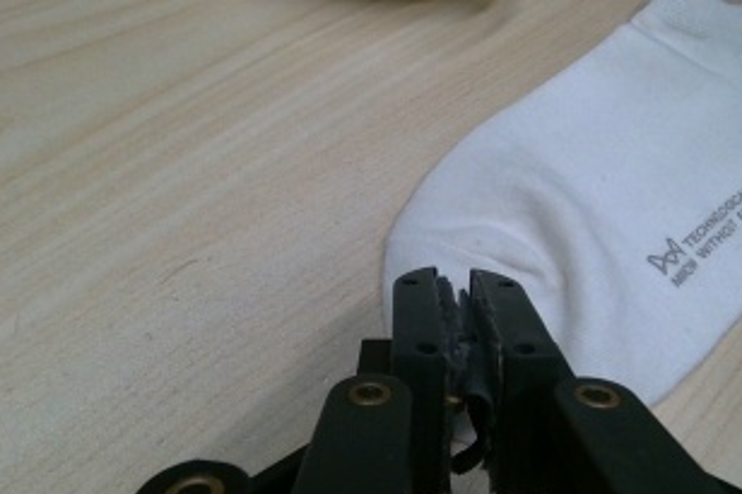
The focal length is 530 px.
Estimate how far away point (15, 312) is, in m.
0.105
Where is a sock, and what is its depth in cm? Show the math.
Pixel: (637, 191)
Endpoints: (542, 87), (739, 315)
Span in the image = sqrt((739 - 542)^2 + (315 - 87)^2) = 301 px
True span: about 8.4 cm
Distance from the camera = focal length * true span / span in the image = 530 * 8.4 / 301 = 14.8 cm
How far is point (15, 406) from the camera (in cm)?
9.8
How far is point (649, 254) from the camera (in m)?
0.136
